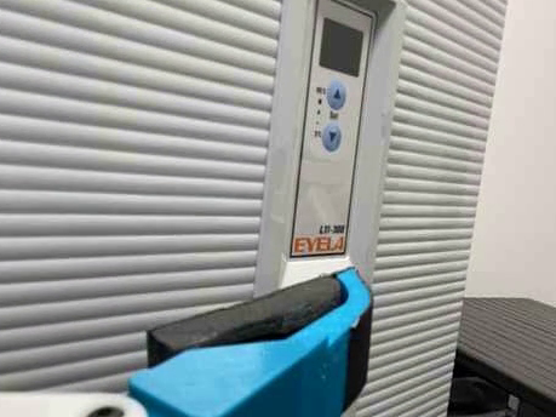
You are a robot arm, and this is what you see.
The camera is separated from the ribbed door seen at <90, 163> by 169 millimetres.
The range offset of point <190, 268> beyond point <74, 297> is 26 millimetres.
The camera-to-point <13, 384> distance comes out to 164 millimetres.
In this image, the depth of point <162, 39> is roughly 180 millimetres.
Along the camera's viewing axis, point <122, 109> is 174 millimetres out.
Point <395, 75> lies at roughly 257 millimetres from the camera.
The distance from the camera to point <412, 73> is 272 millimetres.
